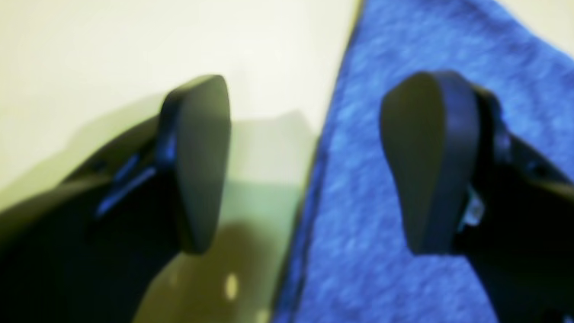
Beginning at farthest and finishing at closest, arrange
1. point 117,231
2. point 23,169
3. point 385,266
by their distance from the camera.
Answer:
point 385,266 > point 23,169 > point 117,231

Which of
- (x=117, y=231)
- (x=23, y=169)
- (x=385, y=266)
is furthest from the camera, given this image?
(x=385, y=266)

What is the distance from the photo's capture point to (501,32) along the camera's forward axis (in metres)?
0.209

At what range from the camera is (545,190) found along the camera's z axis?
0.220 ft

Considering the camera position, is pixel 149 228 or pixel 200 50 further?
pixel 200 50

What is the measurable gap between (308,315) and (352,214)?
0.040 metres

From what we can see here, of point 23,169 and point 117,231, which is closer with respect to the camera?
point 117,231

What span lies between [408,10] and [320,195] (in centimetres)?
9.6

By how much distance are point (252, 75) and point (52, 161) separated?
68 millimetres

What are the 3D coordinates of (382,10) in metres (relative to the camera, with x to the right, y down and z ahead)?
(0.042, -0.067, 0.176)

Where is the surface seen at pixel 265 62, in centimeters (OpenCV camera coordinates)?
(-0.8, -3.7, 15.4)

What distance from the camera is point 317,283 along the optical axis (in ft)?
0.512

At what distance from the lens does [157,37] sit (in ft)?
0.454

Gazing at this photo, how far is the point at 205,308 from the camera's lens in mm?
141

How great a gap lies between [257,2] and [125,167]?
96 mm

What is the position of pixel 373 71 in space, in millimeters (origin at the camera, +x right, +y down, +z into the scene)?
(37, -38, 173)

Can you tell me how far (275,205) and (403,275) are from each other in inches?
2.54

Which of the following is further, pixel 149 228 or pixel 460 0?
pixel 460 0

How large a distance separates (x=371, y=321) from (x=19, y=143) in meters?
0.135

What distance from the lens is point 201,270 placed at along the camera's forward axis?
14.1 cm

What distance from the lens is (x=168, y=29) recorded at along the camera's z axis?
0.458 feet

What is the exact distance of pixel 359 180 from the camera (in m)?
0.165

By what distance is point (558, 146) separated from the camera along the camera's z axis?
0.227m
